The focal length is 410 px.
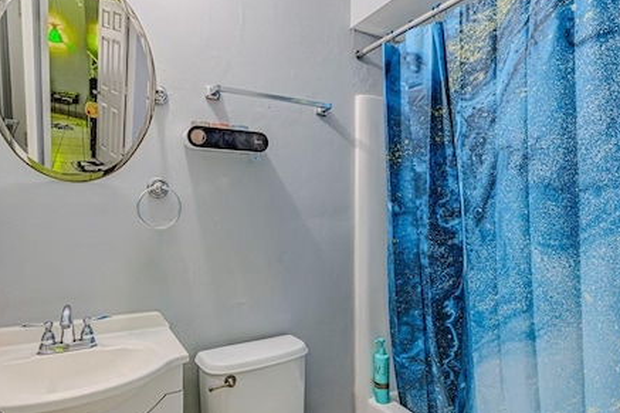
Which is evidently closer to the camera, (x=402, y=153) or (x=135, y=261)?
(x=135, y=261)

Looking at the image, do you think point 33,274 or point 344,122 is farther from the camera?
point 344,122

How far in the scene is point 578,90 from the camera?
1.09 metres

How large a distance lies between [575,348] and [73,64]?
1.74 meters

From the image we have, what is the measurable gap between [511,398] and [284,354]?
76 cm

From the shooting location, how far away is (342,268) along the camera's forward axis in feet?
5.89

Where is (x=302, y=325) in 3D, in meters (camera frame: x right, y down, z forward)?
(-0.03, 0.50, 1.69)

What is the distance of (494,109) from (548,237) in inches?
17.5

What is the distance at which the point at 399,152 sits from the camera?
5.70 feet

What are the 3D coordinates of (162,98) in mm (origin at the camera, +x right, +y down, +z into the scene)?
(-507, -369, 1411)

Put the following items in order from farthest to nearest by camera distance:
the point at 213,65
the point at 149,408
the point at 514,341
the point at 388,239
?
1. the point at 388,239
2. the point at 213,65
3. the point at 514,341
4. the point at 149,408

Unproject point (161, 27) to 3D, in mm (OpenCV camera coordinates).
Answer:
(-518, -620, 1431)

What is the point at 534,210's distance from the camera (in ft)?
3.90

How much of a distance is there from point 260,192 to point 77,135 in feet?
2.11

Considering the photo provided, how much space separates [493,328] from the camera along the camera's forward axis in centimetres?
133

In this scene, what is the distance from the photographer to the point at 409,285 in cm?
167

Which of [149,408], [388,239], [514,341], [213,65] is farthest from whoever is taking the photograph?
[388,239]

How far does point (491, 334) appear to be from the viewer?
1338 mm

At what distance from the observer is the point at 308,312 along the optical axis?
1.70 meters

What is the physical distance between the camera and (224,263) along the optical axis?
1526 millimetres

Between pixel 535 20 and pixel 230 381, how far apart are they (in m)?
1.46

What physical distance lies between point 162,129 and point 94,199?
1.05 feet

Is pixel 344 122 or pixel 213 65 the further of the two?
pixel 344 122
